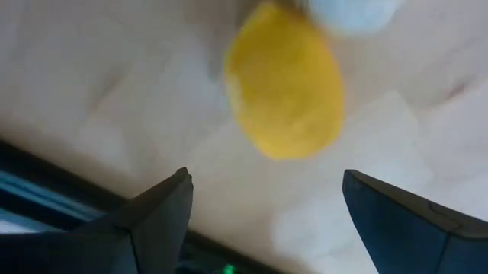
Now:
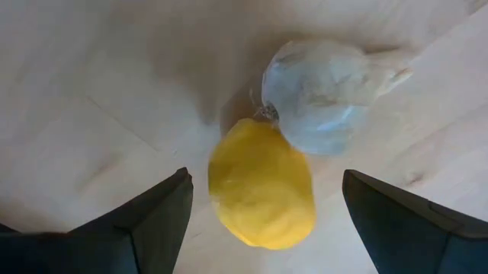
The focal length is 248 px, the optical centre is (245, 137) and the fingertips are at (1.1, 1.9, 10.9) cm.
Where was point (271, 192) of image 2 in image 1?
[298, 92]
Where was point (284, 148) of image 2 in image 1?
[311, 31]
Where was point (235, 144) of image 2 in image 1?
[256, 34]
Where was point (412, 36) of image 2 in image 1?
out of view
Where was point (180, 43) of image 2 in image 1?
out of view
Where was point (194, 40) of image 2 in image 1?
out of view
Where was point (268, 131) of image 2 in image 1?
[292, 11]
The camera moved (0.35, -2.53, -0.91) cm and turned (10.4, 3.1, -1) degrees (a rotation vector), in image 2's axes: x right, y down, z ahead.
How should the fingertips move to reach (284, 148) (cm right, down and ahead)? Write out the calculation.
Match in image 1: (311, 31)
Lens distortion: small
Corrected for the turn = (311, 31) rotated by (-10.4, -3.1, 1) degrees = (295, 83)
Parallax in y = 83 - 148 = -65 px
Pixels from centre = 83 - 137 = -54 px
Depth = (focal length · move down - pixels from centre · move ahead) / parallax = (248 · (-2.53) - (-54) · (-0.91)) / (-65) = (-627.44 - 49.14) / (-65) = -676.58 / (-65) = 10.4 cm
Right of the camera = (x - centre x) · depth / focal length = (284 - 245) · 10.4 / 248 = 1.6 cm
Down from the camera = (y - centre y) · depth / focal length = (148 - 137) · 10.4 / 248 = 0.5 cm
From the fingertips = (right, down, depth) - fingertips = (1.6, 0.5, 10.4) - (1.1, 1.9, 10.9) = (0.5, -1.4, -0.5) cm
Between the fingers? maybe
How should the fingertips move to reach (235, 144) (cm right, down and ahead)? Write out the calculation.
Match in image 1: (256, 34)
Lens distortion: small
Corrected for the turn = (256, 34) rotated by (-10.4, -3.1, 1) degrees = (244, 84)
Parallax in y = 84 - 144 = -60 px
Pixels from centre = 84 - 137 = -53 px
Depth = (focal length · move down - pixels from centre · move ahead) / parallax = (248 · (-2.53) - (-53) · (-0.91)) / (-60) = (-627.44 - 48.23) / (-60) = -675.67 / (-60) = 11.3 cm
Right of the camera = (x - centre x) · depth / focal length = (235 - 245) · 11.3 / 248 = -0.5 cm
Down from the camera = (y - centre y) · depth / focal length = (144 - 137) · 11.3 / 248 = 0.3 cm
From the fingertips = (right, down, depth) - fingertips = (-0.5, 0.3, 11.3) - (1.1, 1.9, 10.9) = (-1.6, -1.6, 0.4) cm
Between the fingers? maybe
